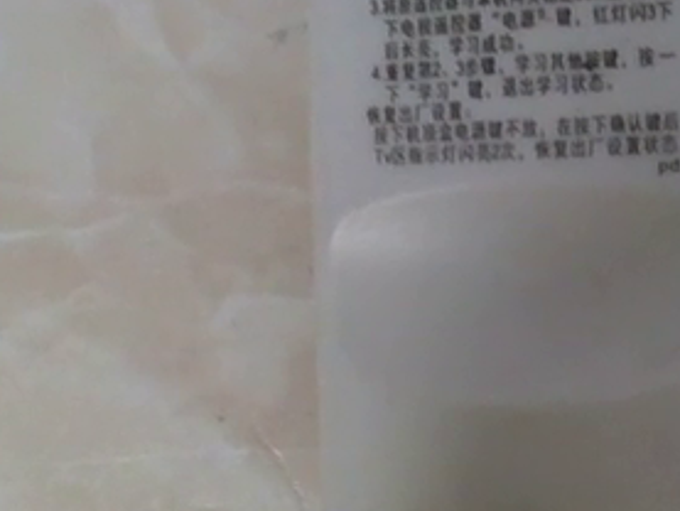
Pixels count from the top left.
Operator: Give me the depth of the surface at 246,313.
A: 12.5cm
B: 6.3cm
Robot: A
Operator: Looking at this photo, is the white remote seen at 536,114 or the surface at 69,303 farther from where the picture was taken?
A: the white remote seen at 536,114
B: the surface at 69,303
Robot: B
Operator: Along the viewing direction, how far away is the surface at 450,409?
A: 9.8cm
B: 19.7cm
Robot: A
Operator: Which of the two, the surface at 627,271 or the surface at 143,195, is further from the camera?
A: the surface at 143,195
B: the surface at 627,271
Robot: A
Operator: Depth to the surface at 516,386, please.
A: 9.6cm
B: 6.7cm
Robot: A
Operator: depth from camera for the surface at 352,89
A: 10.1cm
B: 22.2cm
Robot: A
